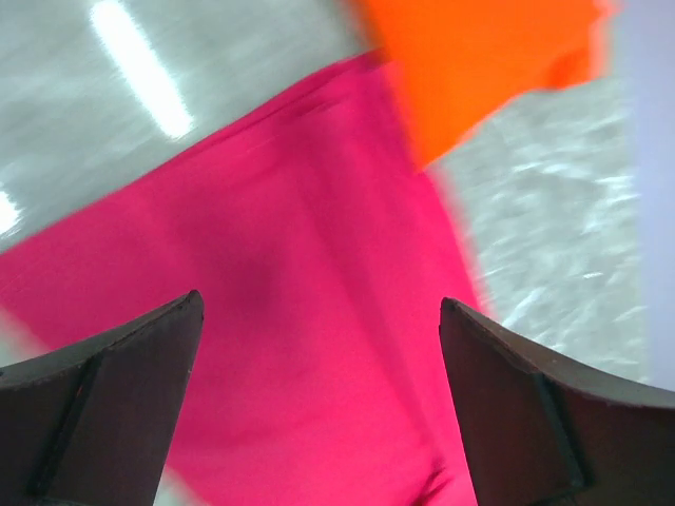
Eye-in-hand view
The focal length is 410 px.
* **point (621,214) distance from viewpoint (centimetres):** 47.1
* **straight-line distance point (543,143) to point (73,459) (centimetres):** 41.4
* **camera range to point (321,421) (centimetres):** 34.8
